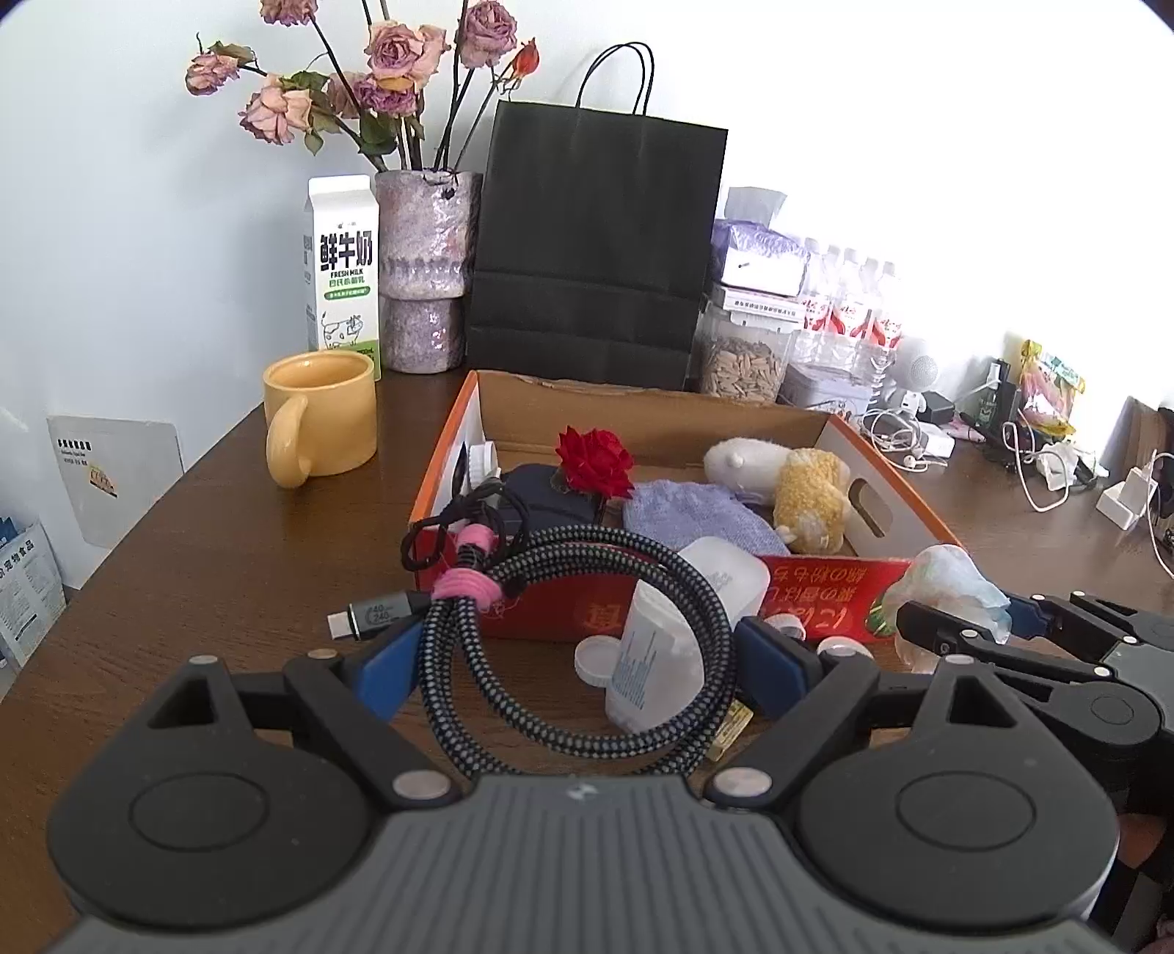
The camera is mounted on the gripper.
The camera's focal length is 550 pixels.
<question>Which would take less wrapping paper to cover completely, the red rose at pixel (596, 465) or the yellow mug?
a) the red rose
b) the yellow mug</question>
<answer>a</answer>
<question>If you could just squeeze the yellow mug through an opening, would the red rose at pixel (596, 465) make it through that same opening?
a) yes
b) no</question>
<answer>a</answer>
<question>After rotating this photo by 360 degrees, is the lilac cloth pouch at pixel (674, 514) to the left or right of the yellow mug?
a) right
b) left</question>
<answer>a</answer>
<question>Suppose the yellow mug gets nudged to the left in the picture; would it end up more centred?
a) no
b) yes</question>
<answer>a</answer>
